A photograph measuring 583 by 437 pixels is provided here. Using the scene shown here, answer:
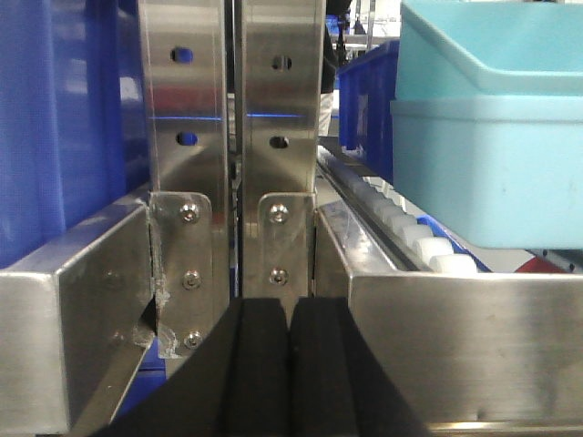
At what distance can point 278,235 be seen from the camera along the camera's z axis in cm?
29.3

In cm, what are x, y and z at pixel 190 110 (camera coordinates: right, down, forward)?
(-5.1, -5.0, 25.6)

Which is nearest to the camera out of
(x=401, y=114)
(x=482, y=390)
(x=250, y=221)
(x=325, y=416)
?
(x=325, y=416)

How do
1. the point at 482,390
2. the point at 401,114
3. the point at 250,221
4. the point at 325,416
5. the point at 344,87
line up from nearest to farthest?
1. the point at 325,416
2. the point at 482,390
3. the point at 250,221
4. the point at 401,114
5. the point at 344,87

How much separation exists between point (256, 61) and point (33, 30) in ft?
0.412

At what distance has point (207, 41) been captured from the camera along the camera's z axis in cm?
24.7

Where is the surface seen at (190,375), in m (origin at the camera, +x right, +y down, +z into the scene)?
(-0.016, 0.032, 0.081)

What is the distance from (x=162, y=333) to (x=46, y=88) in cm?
19.7

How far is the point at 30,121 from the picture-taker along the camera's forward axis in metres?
0.216

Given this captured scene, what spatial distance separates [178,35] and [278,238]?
139 millimetres

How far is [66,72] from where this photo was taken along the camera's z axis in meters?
0.231

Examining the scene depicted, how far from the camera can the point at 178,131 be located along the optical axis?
0.257 meters

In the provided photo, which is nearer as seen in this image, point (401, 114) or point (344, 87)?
point (401, 114)

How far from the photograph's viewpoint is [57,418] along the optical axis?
186mm

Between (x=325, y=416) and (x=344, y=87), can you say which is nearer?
(x=325, y=416)

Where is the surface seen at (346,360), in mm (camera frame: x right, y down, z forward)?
(12, 31, 85)

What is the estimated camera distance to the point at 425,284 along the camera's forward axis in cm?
18.7

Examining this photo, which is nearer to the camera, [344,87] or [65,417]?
[65,417]

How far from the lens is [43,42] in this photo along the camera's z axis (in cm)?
21.1

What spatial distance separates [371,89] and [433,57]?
200 mm

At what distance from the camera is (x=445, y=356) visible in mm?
190

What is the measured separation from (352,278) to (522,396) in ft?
0.280
